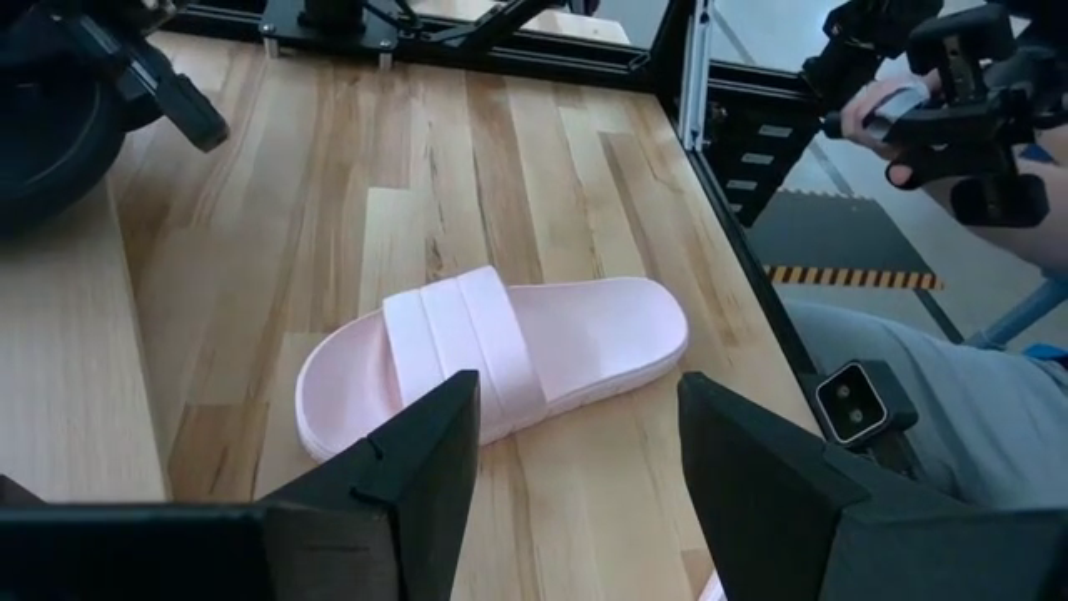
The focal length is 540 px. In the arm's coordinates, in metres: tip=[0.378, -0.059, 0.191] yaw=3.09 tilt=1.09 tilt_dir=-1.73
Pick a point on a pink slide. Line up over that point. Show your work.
Pink slide: at (493, 363)
Where the gripper would land: below the picture
Error right in the picture ≈ -0.006 m
Error up in the picture ≈ 0.109 m
Picture right, in the arm's axes = (cos(yaw), sin(yaw)) = (cos(3.09), sin(3.09)) = (-0.999, 0.052)
Picture up, in the arm's axes = (-sin(yaw), cos(yaw)) = (-0.052, -0.999)
Move = error right × picture right + error up × picture up = -0.006 × (-0.999, 0.052) + 0.109 × (-0.052, -0.999) = (0.000, -0.109) m
Goal = tip + move = (0.378, -0.059) + (0.000, -0.109) = (0.378, -0.168) m
Length of the move = √(0.000² + (-0.109)²) = 0.109 m
Lined up already (within 0.02 m)? 0.109 ≥ 0.02, so no
